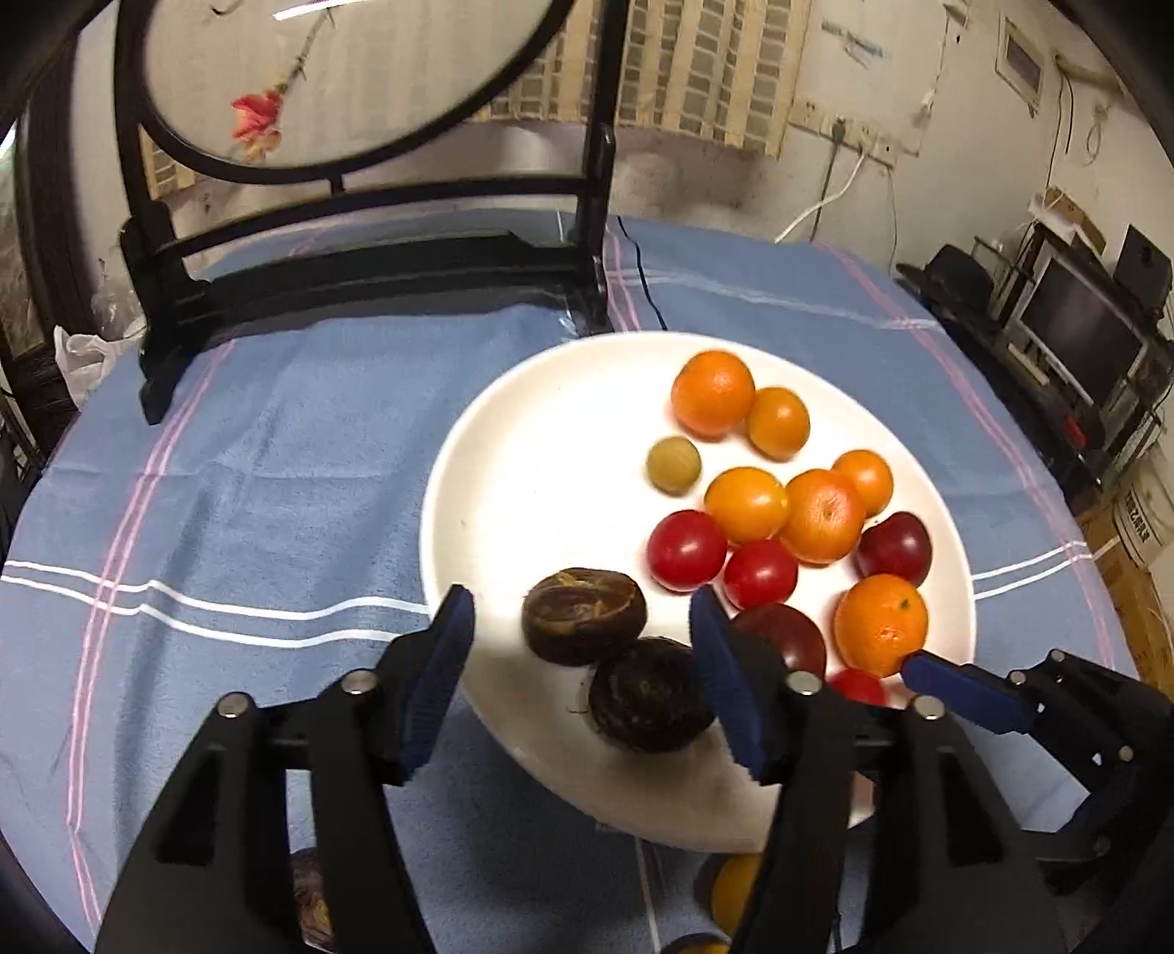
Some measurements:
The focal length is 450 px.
**Question:** The small yellow-green fruit at (x=674, y=461) is staying where it is; to get the dark wrinkled fruit at (x=580, y=617) there, must it go farther from the camera or closer to it?
**Answer:** Farther.

**Question:** Given a 9 cm finger opening, is the dark wrinkled fruit at (x=580, y=617) narrow enough? Answer yes or no.
**Answer:** Yes.

**Question:** What is the depth of the dark wrinkled fruit at (x=580, y=617) relative to the white plate at (x=536, y=485), as seen from the camera: farther or closer?
**Answer:** Closer.

**Question:** Is the width of the small yellow-green fruit at (x=674, y=461) smaller than 5 cm? Answer yes or no.
**Answer:** Yes.

**Question:** quick one: in the image, would the dark wrinkled fruit at (x=580, y=617) go down or up to get to the small yellow-green fruit at (x=674, y=461)?
**Answer:** Up.

